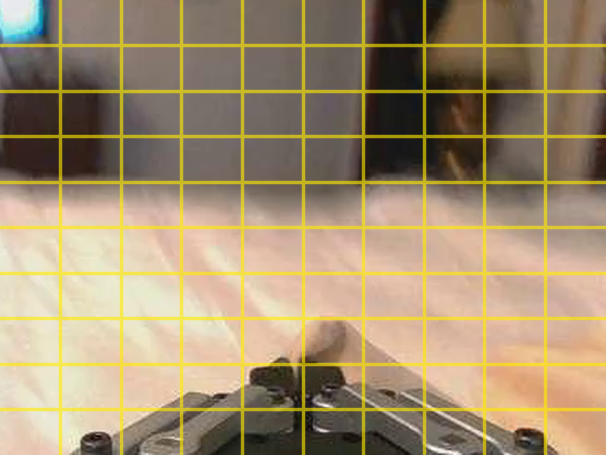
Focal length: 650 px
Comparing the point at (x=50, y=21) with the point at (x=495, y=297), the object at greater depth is the point at (x=50, y=21).
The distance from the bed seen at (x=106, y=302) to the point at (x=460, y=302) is 0.5 meters.
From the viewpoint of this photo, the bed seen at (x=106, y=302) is 0.9 meters away.
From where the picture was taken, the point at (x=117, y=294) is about 0.9 meters away.
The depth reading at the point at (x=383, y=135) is 3.8 meters.
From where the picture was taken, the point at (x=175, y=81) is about 3.5 meters away.
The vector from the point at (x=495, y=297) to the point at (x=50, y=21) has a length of 2.8 meters.
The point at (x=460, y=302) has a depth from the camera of 1.0 meters.
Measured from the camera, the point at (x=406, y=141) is 3.7 meters away.
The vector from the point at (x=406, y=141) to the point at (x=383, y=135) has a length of 0.2 meters.
